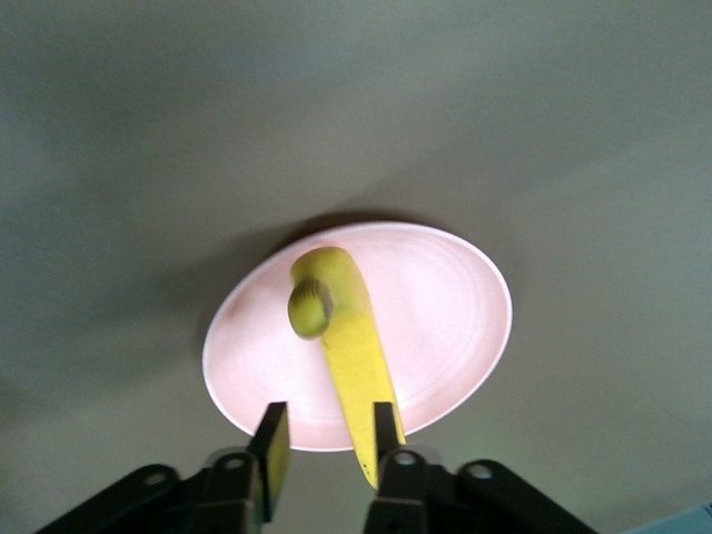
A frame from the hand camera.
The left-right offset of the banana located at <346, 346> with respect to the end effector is 5 mm to the right.
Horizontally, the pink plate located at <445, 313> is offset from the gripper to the right.
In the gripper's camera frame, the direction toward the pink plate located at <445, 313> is up.
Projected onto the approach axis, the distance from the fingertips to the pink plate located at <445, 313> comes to 123 mm.
